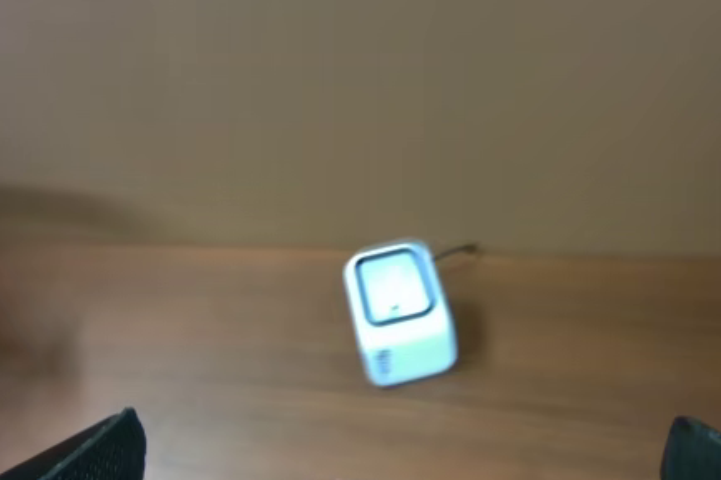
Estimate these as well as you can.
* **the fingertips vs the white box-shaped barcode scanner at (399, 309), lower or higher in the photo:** Lower.
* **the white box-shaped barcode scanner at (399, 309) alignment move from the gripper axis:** 7 millimetres left / 207 millimetres down.
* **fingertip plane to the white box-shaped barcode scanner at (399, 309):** 383 millimetres.
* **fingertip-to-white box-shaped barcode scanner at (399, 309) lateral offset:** 7 millimetres left.
